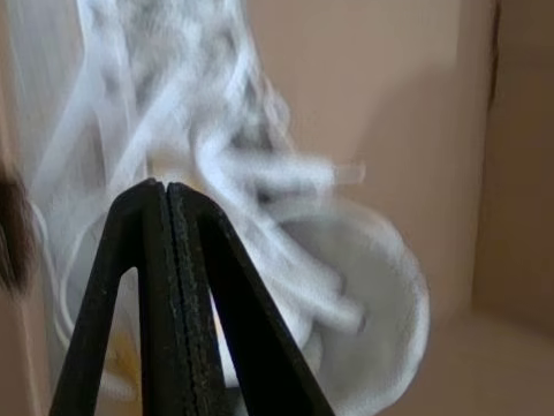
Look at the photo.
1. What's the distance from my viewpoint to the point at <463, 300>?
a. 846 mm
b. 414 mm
b
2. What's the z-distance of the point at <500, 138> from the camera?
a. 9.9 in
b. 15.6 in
b
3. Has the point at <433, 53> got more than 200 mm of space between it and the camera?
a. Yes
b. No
a
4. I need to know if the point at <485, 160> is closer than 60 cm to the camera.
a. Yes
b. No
a
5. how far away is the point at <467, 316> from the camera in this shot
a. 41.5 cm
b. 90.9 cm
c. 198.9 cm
a
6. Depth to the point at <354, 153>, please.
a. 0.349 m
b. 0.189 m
a
